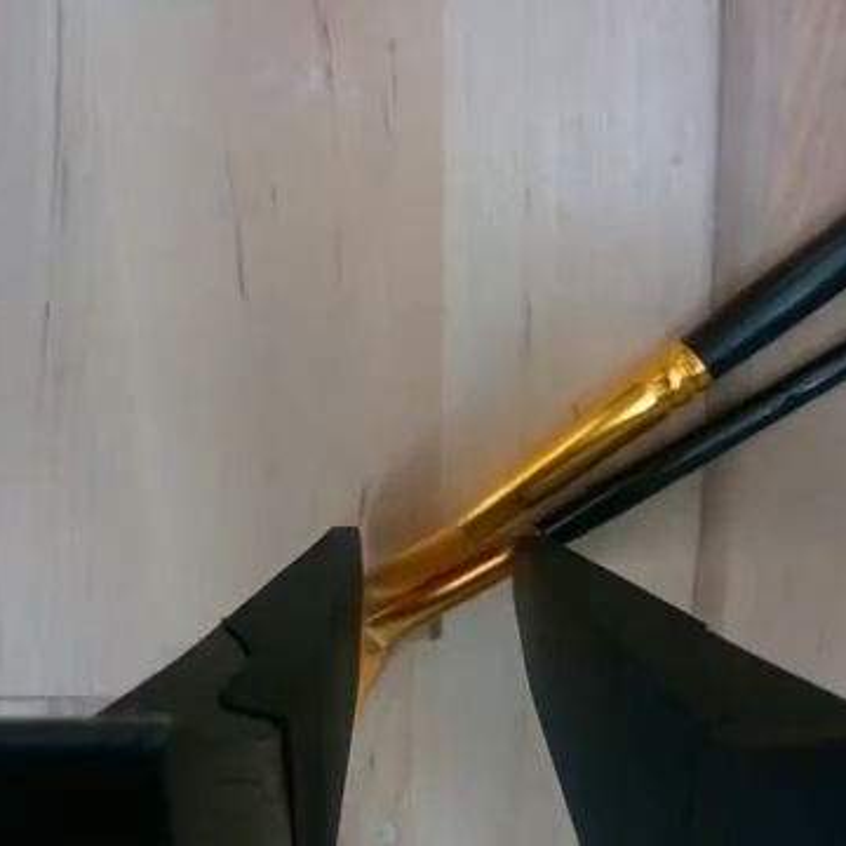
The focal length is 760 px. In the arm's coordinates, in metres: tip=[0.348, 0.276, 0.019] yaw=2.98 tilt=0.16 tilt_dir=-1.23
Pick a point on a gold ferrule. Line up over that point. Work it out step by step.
Gold ferrule: pixel (450, 565)
Spot straight below the gripper: (441, 560)
Error right in the image ≈ 0.001 m
Error up in the image ≈ -0.001 m
Image right, in the arm's axes = (cos(yaw), sin(yaw)) = (cos(2.98), sin(2.98)) = (-0.987, 0.161)
Image up, in the arm's axes = (-sin(yaw), cos(yaw)) = (-0.161, -0.987)
Move = error right × image right + error up × image up = 0.001 × (-0.987, 0.161) + (-0.001) × (-0.161, -0.987) = (-0.001, 0.001) m
New position = tip + move = (0.348, 0.276) + (-0.001, 0.001) = (0.347, 0.277) m
Length of the move = √((-0.001)² + 0.001²) = 0.001 m
Already lined up (within 0.02 m)? 0.001 < 0.02, so yes
